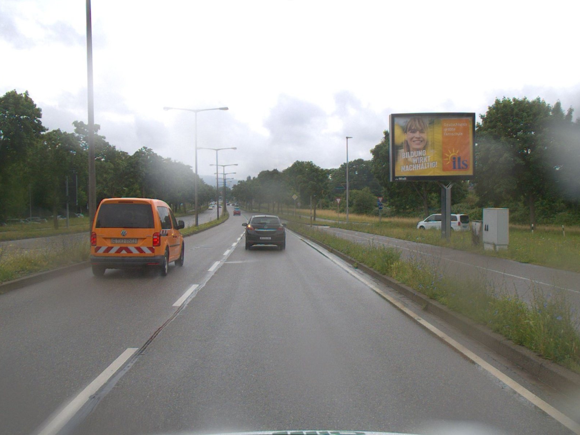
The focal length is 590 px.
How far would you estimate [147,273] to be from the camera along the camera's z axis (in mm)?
12531

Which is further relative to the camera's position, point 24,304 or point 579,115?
point 579,115

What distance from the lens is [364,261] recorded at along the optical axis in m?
16.6

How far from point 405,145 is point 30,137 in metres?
27.9

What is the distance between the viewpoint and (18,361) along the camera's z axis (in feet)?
19.6

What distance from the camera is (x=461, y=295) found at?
8.81 metres

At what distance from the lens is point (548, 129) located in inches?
2017

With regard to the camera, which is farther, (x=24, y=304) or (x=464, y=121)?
(x=464, y=121)

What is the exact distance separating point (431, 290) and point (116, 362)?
578 centimetres

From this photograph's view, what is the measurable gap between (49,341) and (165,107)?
46.0 meters

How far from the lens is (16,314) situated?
8606mm

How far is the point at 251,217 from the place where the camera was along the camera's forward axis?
23669 mm

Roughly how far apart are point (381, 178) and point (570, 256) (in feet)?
178

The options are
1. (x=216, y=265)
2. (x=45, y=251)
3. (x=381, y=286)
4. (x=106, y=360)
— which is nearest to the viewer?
(x=106, y=360)

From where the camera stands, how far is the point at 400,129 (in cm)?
2567

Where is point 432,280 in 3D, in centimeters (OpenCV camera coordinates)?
(254, 107, 1044)

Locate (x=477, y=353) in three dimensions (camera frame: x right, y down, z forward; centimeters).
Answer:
(208, 143, 649)

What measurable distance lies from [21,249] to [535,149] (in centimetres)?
4758

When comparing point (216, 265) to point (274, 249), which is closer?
point (216, 265)

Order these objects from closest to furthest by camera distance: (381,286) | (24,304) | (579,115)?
(24,304)
(381,286)
(579,115)

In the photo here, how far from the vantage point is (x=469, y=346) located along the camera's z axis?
6.79 metres

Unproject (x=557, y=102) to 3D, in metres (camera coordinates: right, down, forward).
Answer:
(23.90, -9.81, 52.37)

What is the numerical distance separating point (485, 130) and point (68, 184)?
3933cm
